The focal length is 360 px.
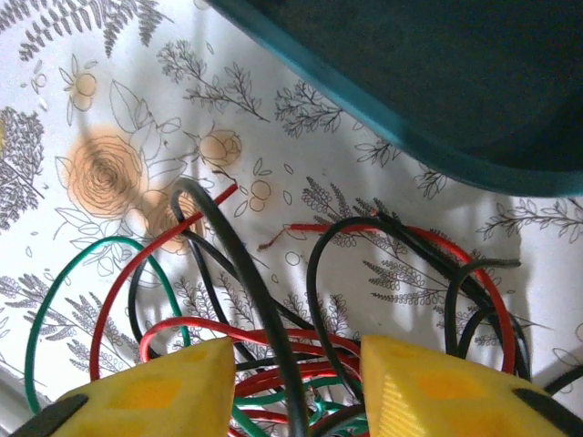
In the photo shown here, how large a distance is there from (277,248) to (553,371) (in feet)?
0.391

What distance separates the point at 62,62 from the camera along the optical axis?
0.166 m

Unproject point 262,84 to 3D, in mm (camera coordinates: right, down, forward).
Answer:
(-13, -57, 151)

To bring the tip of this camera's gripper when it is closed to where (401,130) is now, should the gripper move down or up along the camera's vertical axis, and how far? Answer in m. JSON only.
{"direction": "up", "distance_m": 0.055}

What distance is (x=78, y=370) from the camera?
17.0 centimetres

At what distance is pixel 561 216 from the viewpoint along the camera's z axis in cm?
13.5

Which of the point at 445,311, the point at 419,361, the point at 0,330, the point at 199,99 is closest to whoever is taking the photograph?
the point at 419,361

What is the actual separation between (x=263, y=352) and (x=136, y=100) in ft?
0.416

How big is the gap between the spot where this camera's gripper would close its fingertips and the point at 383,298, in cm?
6.4

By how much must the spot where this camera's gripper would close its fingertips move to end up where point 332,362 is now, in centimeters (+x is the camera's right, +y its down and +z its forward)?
(1.3, 1.9, 4.0)

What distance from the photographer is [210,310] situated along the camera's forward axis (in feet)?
0.520

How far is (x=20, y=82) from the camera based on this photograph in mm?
170

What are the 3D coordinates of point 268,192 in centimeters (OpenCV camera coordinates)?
(-1.1, -1.1, 15.3)

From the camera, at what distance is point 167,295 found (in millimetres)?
160

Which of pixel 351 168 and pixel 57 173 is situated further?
pixel 57 173

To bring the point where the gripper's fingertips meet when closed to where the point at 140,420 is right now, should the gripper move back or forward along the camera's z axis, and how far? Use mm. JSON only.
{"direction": "back", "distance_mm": 35}

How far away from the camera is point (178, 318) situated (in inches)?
5.83

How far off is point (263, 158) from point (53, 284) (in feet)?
0.393

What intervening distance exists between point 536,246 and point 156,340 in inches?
6.55

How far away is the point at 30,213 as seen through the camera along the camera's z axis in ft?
0.563

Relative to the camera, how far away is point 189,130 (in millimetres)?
157

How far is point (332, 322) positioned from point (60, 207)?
0.454 ft

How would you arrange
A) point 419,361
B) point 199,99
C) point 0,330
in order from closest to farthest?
point 419,361
point 199,99
point 0,330

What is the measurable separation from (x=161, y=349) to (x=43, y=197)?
93mm

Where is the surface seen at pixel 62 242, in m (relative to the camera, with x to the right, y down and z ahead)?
(-0.111, 0.012, 0.169)

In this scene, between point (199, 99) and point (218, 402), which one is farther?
point (199, 99)

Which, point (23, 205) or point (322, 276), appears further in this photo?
point (23, 205)
